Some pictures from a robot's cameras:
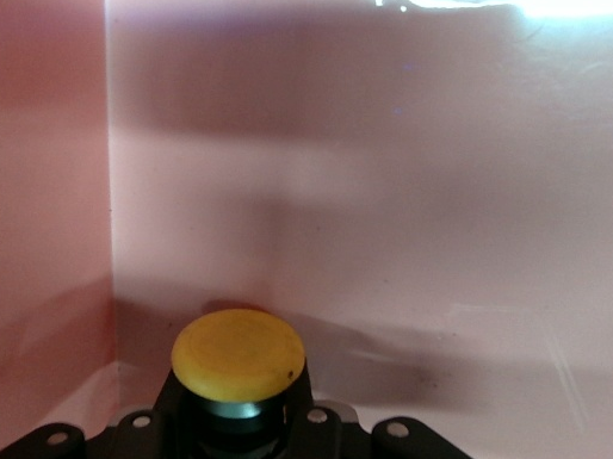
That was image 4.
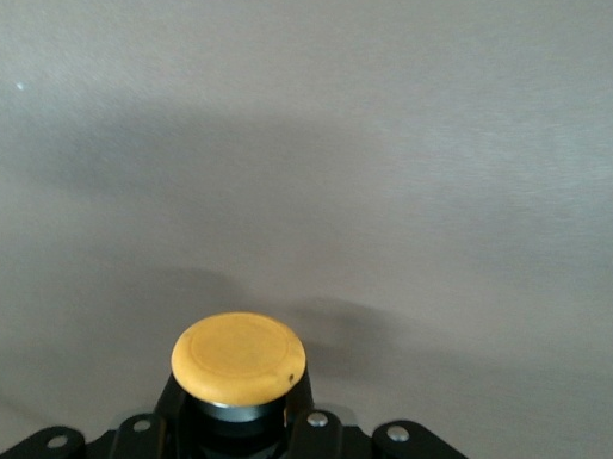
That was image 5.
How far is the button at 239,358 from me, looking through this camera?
13.3 cm.
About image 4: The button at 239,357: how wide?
3.9 cm.
